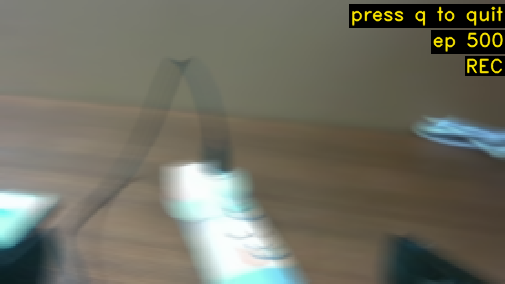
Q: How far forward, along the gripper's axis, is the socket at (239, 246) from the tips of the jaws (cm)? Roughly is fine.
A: 17
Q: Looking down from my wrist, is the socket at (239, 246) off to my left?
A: no
